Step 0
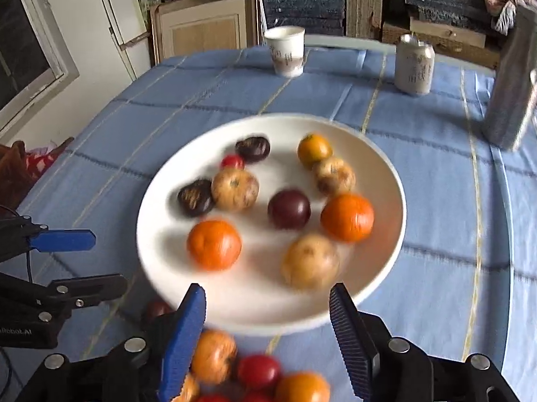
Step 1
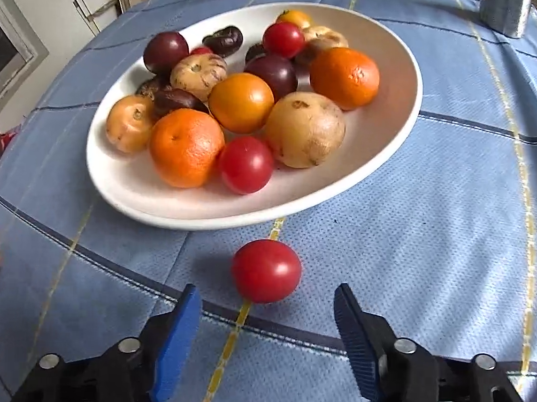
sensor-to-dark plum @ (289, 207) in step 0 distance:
25.1 cm
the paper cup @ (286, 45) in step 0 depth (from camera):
43.7 cm
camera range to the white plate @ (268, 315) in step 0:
21.8 cm
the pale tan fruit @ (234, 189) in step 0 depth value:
27.4 cm
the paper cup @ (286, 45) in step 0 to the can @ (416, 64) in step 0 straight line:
21.9 cm
